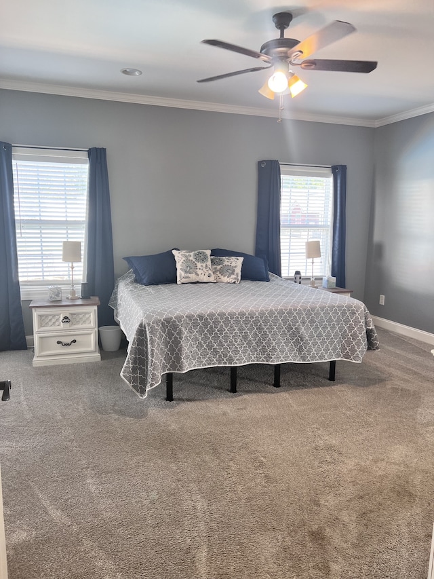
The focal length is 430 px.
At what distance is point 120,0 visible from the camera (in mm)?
2529

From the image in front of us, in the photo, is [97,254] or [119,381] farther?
[97,254]

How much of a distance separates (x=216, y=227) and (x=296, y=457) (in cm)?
313

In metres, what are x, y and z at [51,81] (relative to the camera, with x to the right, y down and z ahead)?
(-1.57, -1.97, 4.07)

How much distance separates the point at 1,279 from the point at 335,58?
3.61 m

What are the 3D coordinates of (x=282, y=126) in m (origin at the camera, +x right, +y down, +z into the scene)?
(0.79, -1.97, 5.19)

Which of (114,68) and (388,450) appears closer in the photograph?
(388,450)

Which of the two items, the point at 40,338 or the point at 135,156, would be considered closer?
the point at 40,338

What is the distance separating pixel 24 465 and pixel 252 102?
4.11m

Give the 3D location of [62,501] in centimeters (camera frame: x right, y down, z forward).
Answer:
(-74, 101, 205)

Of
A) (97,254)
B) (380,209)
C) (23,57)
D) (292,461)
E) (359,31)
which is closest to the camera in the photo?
(292,461)

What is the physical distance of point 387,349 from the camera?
179 inches

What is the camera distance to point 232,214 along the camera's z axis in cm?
509

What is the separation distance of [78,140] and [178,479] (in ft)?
11.7

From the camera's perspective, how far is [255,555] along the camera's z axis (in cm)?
174

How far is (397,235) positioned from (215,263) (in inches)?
91.9

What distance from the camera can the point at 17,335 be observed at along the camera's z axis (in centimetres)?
437

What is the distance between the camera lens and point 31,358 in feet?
13.6

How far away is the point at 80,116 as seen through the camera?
14.5ft

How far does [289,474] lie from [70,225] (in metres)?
3.40

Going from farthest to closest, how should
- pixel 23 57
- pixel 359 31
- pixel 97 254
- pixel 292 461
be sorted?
pixel 97 254 > pixel 23 57 > pixel 359 31 > pixel 292 461

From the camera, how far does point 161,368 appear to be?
3.03m

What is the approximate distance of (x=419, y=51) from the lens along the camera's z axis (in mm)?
3232
